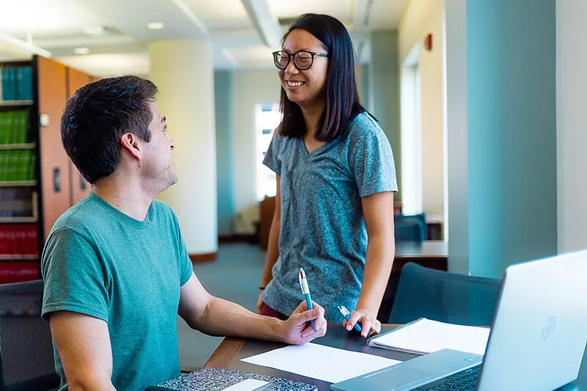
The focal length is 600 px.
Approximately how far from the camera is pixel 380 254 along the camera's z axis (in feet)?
4.99

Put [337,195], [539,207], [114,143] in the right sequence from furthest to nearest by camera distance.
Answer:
1. [539,207]
2. [337,195]
3. [114,143]

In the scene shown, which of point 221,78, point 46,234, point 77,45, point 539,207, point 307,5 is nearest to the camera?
point 539,207

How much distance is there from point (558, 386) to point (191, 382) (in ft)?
2.06

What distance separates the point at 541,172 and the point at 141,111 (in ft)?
4.91

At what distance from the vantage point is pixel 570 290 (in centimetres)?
90

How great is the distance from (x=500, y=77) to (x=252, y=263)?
621cm

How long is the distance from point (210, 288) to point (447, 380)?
541cm

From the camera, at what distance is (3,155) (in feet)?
17.4

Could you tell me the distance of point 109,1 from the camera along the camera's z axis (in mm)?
6016

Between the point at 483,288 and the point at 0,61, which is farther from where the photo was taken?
the point at 0,61

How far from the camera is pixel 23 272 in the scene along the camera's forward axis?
5336 millimetres

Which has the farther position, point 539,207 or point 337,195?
point 539,207

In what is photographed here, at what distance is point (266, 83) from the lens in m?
10.9

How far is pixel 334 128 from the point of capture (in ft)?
5.22

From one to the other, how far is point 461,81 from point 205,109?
590cm

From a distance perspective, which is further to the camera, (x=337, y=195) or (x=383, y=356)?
(x=337, y=195)

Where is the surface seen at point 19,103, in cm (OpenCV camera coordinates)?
(-240, -81, 525)

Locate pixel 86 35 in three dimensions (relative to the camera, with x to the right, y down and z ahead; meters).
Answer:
(-2.74, -2.12, 7.95)

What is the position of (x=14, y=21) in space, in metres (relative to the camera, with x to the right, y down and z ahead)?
(-3.44, -2.14, 7.40)

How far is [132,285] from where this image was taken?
1.18m

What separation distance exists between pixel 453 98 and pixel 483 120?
274mm

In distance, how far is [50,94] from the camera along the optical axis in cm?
538
